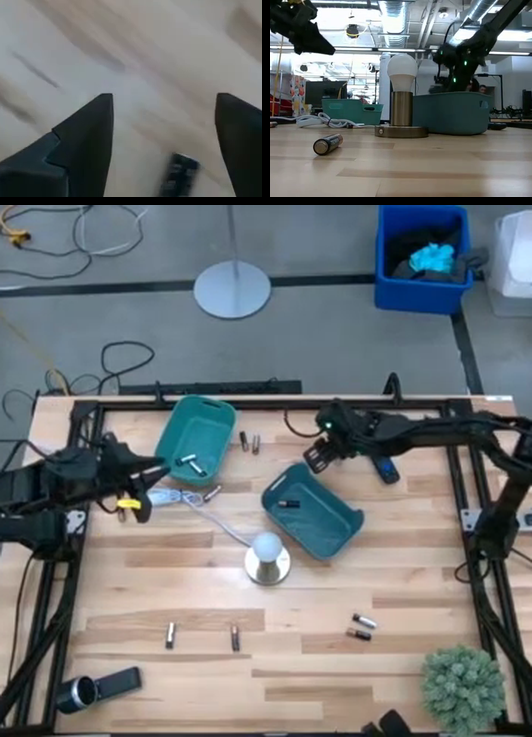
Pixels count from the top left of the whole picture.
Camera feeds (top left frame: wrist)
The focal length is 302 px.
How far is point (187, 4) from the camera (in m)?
0.163
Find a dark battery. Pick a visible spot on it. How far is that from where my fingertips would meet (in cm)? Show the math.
Where the fingertips would meet: pixel (164, 106), depth ≈ 10.9 cm
Dark battery: pixel (175, 184), depth ≈ 13.5 cm
Ahead = object depth − fingertip depth = 13.5 − 10.9 = 2.6 cm
Right of the fingertips ≈ 0.7 cm
Down from the fingertips ≈ 4.0 cm
Straight-line distance = √(ahead² + right² + down²) = √(2.6² + 0.7² + 4.0²) = 4.8 cm
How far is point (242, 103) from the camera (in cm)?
9.4
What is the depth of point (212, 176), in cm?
13.9
